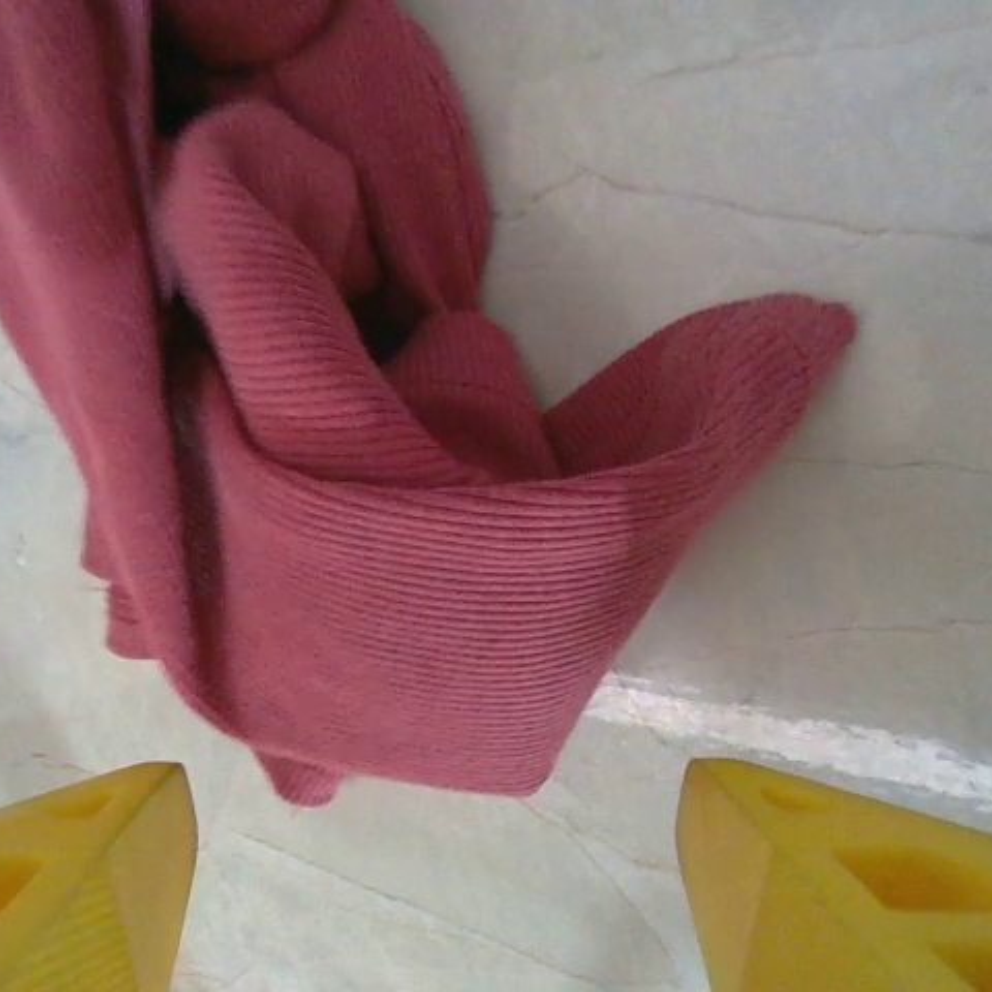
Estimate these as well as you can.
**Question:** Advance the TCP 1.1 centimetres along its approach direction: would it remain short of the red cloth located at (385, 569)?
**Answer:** Yes

